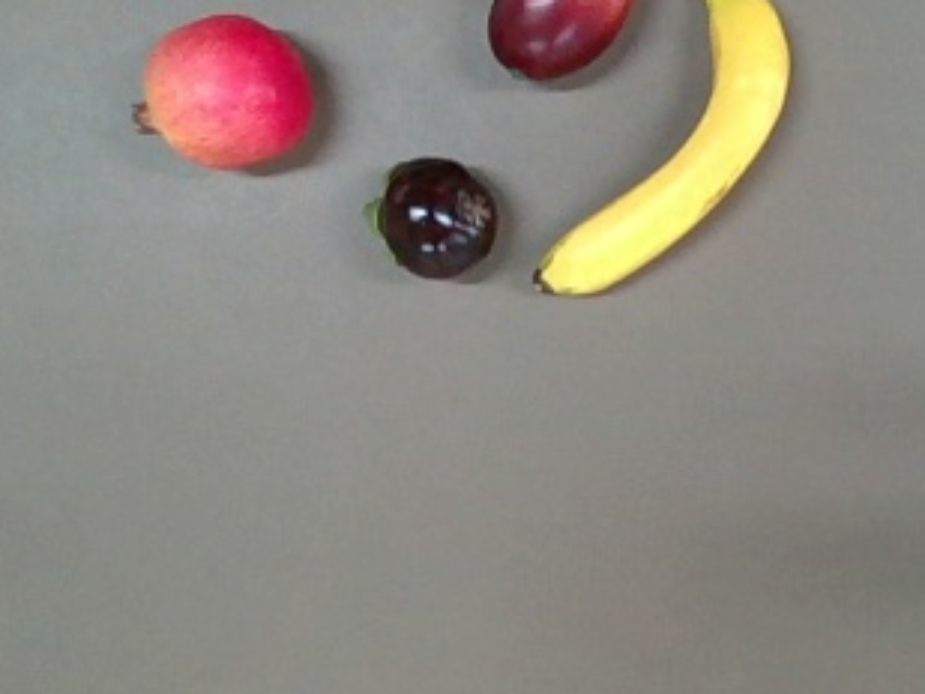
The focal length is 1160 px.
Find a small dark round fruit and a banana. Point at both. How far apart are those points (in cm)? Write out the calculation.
Small dark round fruit: at (432, 216), depth: about 57.0 cm
Banana: at (624, 237), depth: about 58.2 cm
Offset across the image: about 9.5 cm
Depth offset = 58.2 - 57.0 = 1.2 cm
Total distance = sqrt(offset across the image^2 + depth offset^2) = sqrt(9.5^2 + 1.2^2) = 9.6 cm
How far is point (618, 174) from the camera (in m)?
0.617
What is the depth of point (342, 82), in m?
0.615
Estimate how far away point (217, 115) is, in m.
0.555
